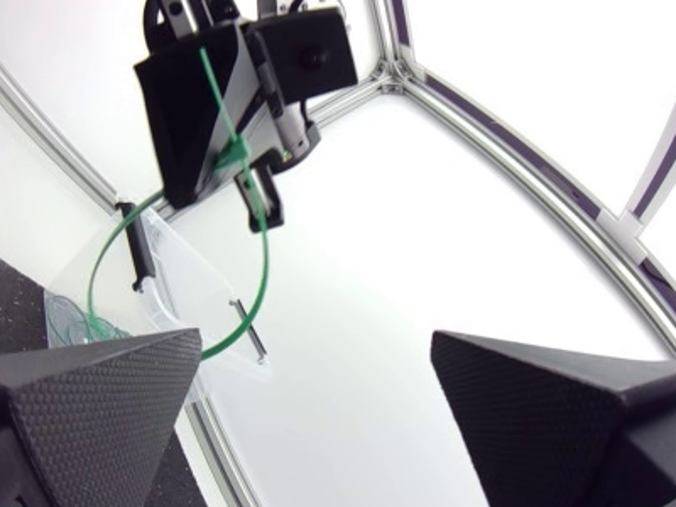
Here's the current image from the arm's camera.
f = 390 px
Q1. Need depth of the surface at <254, 386> from the camera.
a) 37.8 centimeters
b) 64.5 centimeters
A1. b

Q2. depth from camera for the surface at <125, 80>
a) 124.4 centimeters
b) 60.4 centimeters
A2. b

Q3. What's the depth of the surface at <355, 12> in this frame?
a) 73.9 centimeters
b) 39.5 centimeters
c) 21.1 centimeters
A3. a

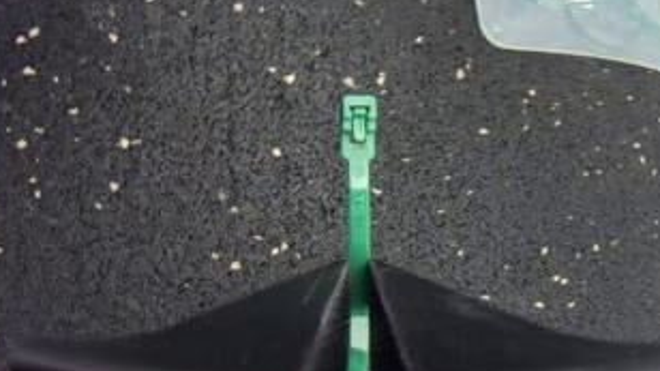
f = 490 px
Q4. Need depth of the surface at <9, 226> from the camera.
a) 41.3 centimeters
b) 20.5 centimeters
A4. b

Q5. depth from camera for the surface at <354, 22>
a) 26.4 centimeters
b) 13.7 centimeters
A5. a

Q6. What's the depth of the surface at <596, 316> in this frame?
a) 27.0 centimeters
b) 98.4 centimeters
c) 51.6 centimeters
d) 14.2 centimeters
A6. a

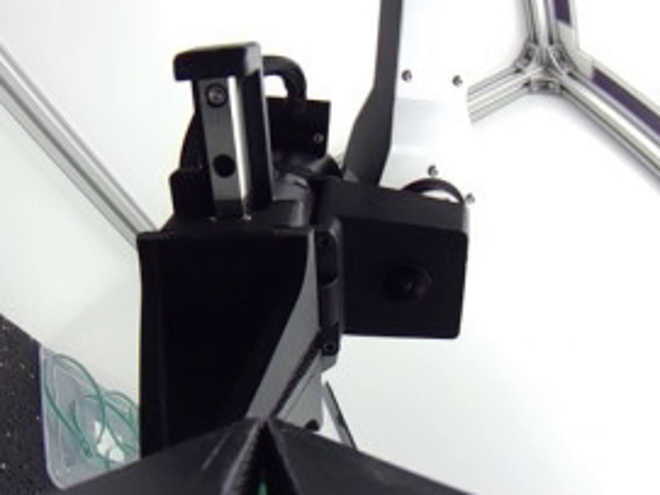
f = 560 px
Q7. Need depth of the surface at <120, 206> from the camera.
a) 78.0 centimeters
b) 26.3 centimeters
c) 45.3 centimeters
d) 15.3 centimeters
A7. a

Q8. depth from camera for the surface at <398, 293>
a) 32.3 centimeters
b) 11.2 centimeters
c) 19.0 centimeters
d) 55.0 centimeters
A8. c

Q9. What's the depth of the surface at <546, 384> in this frame?
a) 62.6 centimeters
b) 36.6 centimeters
c) 106.9 centimeters
d) 21.4 centimeters
A9. a

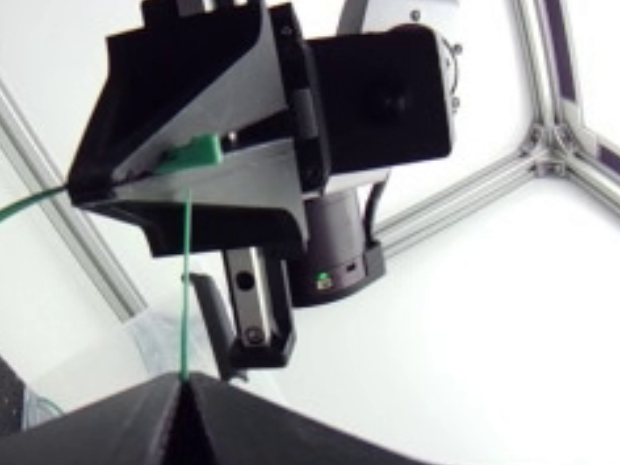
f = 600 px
Q10. Need depth of the surface at <513, 72> from the camera.
a) 90.5 centimeters
b) 151.6 centimeters
c) 254.2 centimeters
d) 426.0 centimeters
A10. a

Q11. depth from camera for the surface at <503, 140>
a) 97.6 centimeters
b) 172.1 centimeters
c) 55.3 centimeters
A11. a

Q12. What's the depth of the surface at <595, 227> in this frame?
a) 164.5 centimeters
b) 86.9 centimeters
c) 45.9 centimeters
A12. b

